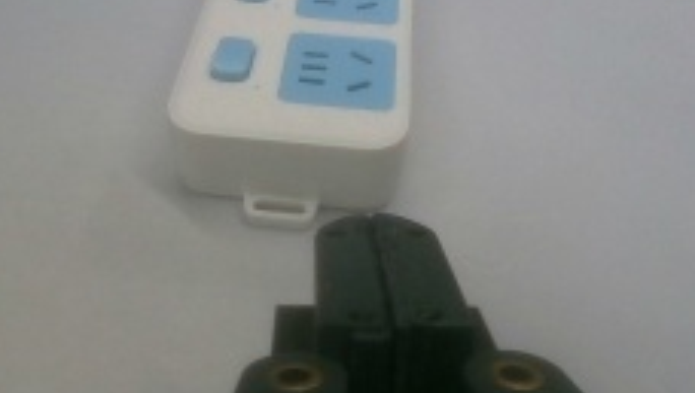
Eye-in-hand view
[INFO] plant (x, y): Not visible.
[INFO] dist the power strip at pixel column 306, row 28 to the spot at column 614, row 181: 4.5 inches.
